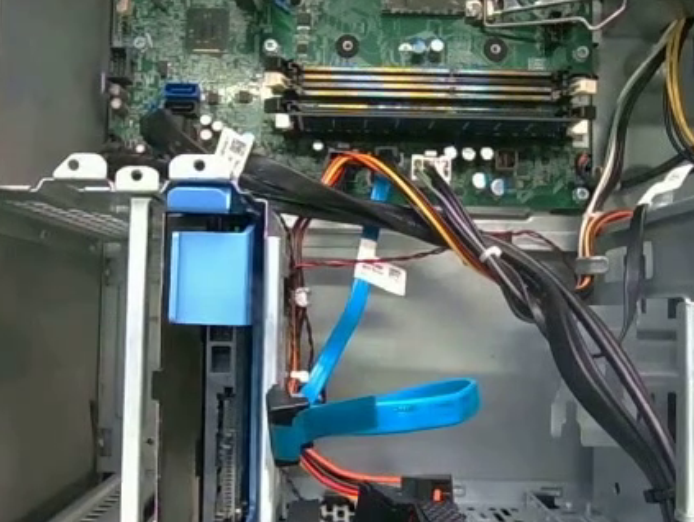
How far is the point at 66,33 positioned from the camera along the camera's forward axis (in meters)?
0.267

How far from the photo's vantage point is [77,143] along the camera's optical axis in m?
0.279

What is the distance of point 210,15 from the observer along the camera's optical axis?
0.331 m

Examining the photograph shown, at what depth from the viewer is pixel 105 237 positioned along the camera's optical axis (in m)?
0.314

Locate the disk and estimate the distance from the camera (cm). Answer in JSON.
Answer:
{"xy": [212, 291], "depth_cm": 18.2}

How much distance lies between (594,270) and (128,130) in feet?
0.768

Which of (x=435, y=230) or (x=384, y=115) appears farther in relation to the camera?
(x=384, y=115)

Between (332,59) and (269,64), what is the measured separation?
3.7cm

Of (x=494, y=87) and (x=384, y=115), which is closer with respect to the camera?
(x=384, y=115)

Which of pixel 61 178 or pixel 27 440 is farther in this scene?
pixel 27 440

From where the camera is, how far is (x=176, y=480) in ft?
0.600

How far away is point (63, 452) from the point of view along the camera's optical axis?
27.3 centimetres

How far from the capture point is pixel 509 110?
1.029 feet

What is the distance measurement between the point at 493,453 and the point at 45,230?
24.1cm

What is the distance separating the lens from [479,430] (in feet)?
1.108

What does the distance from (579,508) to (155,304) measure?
24.4 cm

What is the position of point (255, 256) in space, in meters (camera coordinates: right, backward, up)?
(-0.027, -0.193, 0.001)

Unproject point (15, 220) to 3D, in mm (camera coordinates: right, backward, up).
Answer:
(-121, -233, 15)

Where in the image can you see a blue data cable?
(379,411)
